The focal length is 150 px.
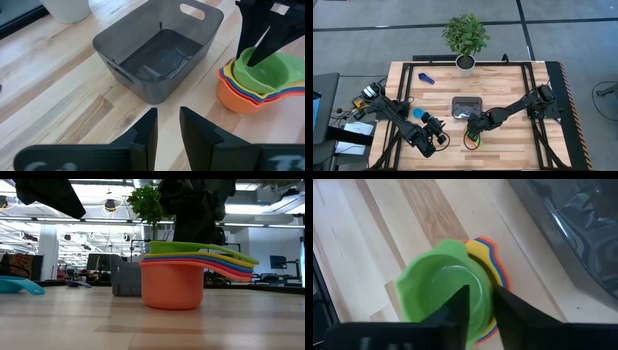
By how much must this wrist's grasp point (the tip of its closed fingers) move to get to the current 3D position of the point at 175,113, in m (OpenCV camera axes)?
(0.024, 0.024, 0.140)

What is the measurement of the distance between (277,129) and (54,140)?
1.114 feet

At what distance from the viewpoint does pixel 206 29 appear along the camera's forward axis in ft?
0.984

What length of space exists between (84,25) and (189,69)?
0.946ft

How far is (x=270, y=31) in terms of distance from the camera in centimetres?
17.6

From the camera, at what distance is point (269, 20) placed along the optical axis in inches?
6.89

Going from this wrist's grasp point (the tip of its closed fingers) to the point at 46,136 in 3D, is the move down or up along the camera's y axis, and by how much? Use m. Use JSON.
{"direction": "down", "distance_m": 0.058}

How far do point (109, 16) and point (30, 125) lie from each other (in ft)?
0.993

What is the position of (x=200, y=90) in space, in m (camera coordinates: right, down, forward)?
(0.081, 0.006, 0.270)

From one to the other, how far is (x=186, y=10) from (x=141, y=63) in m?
0.205

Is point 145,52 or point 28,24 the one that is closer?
point 145,52

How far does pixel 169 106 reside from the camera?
25.6 centimetres

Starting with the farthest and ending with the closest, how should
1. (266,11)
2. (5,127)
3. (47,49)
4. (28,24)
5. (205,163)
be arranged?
(28,24) > (47,49) > (5,127) > (266,11) > (205,163)

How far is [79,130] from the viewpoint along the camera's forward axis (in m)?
0.240

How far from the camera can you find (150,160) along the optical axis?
64 millimetres

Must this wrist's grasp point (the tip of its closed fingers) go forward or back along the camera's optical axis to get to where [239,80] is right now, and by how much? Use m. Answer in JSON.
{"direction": "forward", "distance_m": 0.100}

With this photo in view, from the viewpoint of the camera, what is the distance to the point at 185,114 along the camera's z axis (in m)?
0.091

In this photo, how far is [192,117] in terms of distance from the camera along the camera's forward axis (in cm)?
8.6

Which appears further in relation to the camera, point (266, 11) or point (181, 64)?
point (181, 64)

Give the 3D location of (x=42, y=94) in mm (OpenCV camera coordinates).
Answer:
(-202, 14, 277)

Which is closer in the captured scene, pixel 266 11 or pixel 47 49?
pixel 266 11

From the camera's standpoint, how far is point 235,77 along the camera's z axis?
0.215m

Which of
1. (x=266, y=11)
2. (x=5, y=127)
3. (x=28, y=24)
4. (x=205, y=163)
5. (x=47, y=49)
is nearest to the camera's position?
(x=205, y=163)

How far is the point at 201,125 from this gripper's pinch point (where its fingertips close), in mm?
38

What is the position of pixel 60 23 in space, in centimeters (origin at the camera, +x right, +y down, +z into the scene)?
(-23.6, -16.3, 38.8)

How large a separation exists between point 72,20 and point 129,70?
225 mm

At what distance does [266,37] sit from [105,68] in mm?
262
